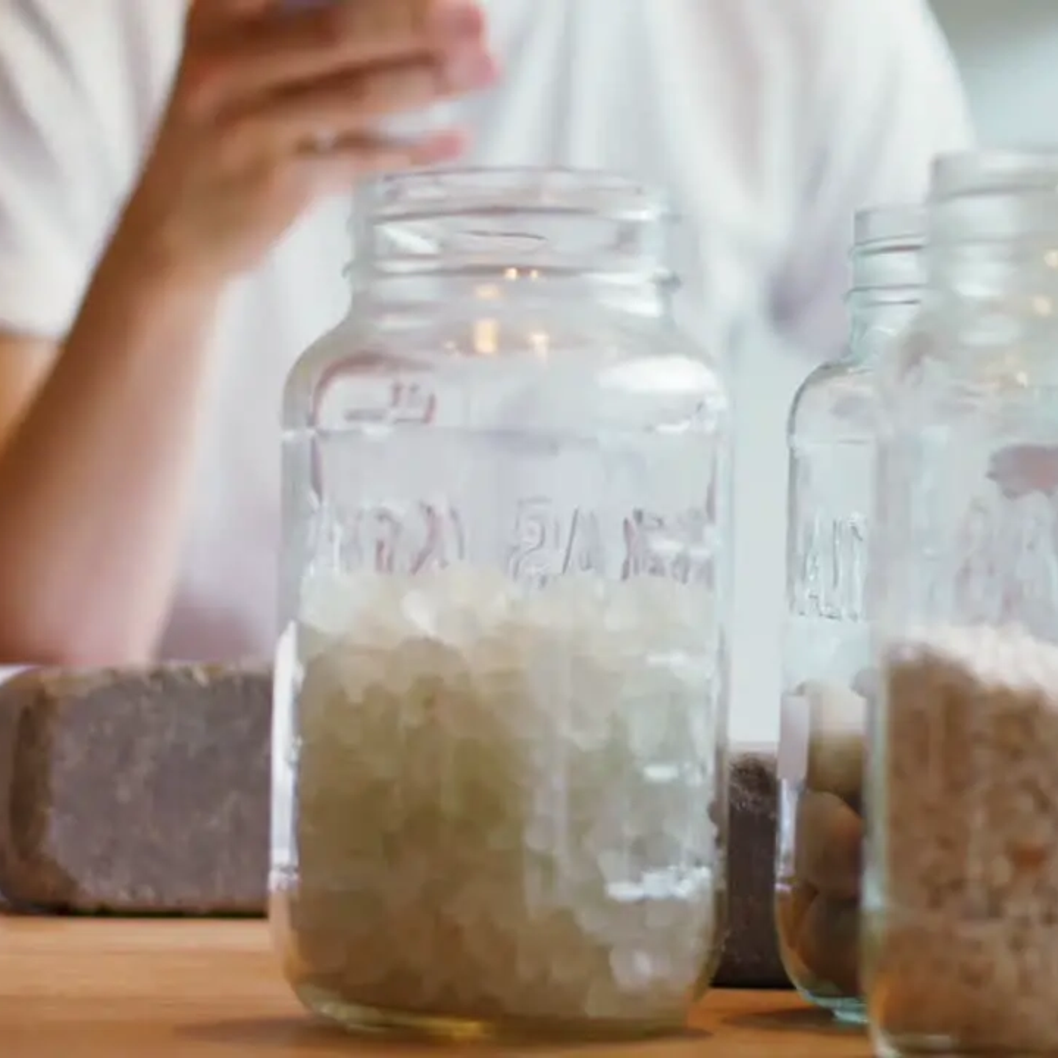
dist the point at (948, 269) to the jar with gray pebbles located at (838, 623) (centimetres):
12
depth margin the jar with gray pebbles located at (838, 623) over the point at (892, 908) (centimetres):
12
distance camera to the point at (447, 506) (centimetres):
72
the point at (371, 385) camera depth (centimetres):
72
